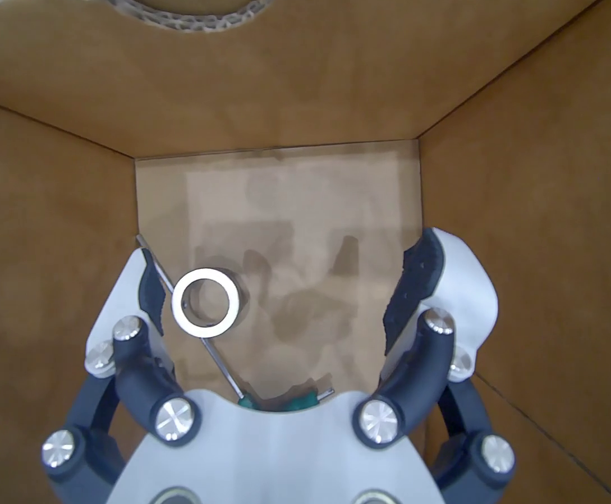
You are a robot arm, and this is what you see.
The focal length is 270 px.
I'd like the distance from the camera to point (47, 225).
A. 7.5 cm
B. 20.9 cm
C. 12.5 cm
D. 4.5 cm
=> C. 12.5 cm
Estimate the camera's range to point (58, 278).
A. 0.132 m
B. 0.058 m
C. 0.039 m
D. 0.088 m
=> A. 0.132 m
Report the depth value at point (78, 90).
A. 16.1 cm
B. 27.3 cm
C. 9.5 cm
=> C. 9.5 cm
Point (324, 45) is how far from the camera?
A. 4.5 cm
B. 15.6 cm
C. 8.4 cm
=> C. 8.4 cm
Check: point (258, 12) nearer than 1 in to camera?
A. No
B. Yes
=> A. No
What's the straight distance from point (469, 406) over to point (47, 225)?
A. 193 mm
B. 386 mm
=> A. 193 mm
